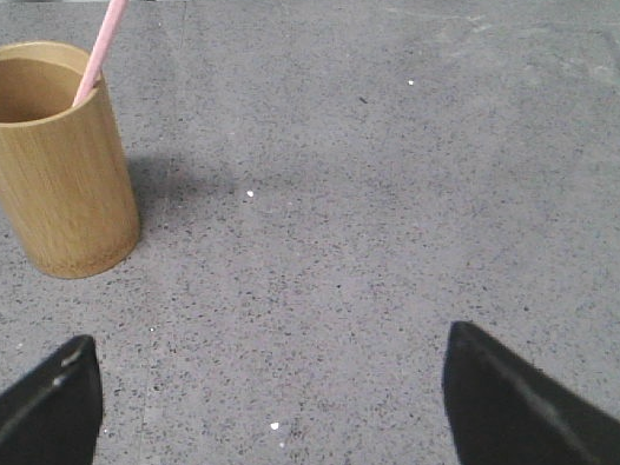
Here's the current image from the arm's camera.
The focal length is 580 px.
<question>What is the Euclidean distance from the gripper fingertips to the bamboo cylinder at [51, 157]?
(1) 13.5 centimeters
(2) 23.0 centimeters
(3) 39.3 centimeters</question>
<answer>(2) 23.0 centimeters</answer>
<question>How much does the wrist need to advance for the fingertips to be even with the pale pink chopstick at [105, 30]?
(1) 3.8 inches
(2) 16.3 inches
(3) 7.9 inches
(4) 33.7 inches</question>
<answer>(3) 7.9 inches</answer>
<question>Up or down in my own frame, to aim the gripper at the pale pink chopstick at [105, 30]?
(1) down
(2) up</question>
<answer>(2) up</answer>
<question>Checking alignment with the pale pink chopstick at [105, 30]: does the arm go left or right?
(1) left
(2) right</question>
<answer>(1) left</answer>
